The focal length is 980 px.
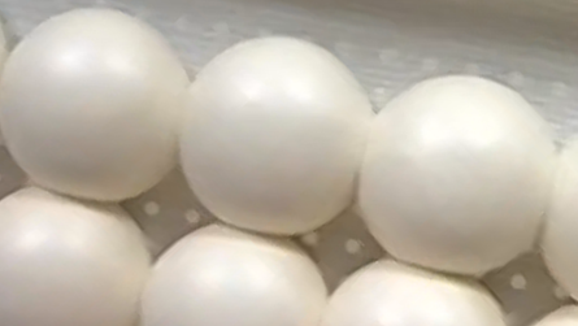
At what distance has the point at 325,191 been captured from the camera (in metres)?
0.513

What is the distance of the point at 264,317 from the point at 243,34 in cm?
15.7

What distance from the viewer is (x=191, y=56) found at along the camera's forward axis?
55.8 centimetres

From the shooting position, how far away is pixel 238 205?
0.509 m

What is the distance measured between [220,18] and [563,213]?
0.216 metres

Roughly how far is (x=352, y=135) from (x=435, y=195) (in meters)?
0.052

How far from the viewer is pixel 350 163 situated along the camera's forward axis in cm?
50.6

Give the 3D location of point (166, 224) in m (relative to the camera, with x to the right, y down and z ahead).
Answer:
(-0.071, 0.036, 0.579)

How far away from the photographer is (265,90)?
500mm

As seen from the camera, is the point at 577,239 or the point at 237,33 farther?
the point at 237,33

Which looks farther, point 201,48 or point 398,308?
point 201,48

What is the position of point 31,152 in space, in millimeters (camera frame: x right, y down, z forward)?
(-139, -5, 548)

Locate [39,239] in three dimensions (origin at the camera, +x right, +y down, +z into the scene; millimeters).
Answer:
(-134, 42, 541)

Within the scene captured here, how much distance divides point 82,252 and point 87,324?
1.61 inches

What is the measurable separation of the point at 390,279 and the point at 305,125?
93 millimetres

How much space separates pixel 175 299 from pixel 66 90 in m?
0.124

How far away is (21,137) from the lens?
1.796 feet

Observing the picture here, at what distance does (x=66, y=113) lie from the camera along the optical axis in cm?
52.3

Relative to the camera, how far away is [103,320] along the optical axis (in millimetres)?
545

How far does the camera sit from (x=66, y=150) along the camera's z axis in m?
0.539
